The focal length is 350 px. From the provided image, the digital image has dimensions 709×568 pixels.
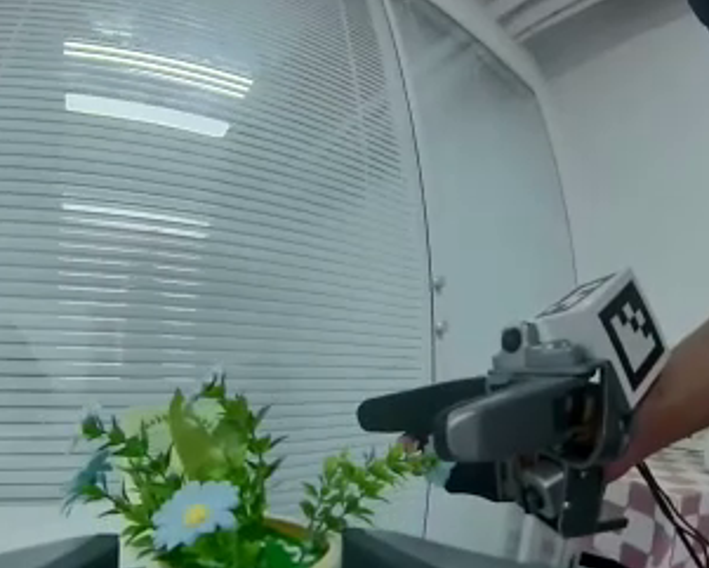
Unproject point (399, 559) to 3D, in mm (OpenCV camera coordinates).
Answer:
(13, 56, 63)

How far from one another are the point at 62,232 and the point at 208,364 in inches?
10.27

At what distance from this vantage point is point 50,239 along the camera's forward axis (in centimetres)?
33.7

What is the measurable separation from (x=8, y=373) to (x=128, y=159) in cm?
32.8

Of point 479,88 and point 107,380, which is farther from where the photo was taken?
point 479,88

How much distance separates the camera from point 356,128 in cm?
69.3

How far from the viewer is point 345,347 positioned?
0.564 m

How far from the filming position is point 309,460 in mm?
481

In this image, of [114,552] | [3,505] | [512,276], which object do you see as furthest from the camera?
[512,276]

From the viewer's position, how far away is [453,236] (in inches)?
31.23

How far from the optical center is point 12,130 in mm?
320

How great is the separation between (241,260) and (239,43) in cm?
40.5

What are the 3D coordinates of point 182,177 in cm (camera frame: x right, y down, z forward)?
(-23.0, -16.0, 46.5)

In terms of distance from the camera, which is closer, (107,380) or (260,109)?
(107,380)

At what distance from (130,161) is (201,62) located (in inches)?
8.88

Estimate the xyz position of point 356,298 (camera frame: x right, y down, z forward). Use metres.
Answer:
(0.004, 0.023, 0.600)

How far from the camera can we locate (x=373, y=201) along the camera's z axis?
0.672m

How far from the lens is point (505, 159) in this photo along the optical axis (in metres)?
1.046

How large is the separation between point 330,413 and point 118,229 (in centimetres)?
40.5

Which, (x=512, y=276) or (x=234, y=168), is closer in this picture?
(x=234, y=168)

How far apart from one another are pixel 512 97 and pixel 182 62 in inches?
43.56

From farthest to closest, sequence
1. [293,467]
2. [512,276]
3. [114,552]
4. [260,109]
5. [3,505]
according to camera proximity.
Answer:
[512,276] > [260,109] > [293,467] > [3,505] > [114,552]

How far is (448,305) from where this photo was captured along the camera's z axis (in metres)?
0.738
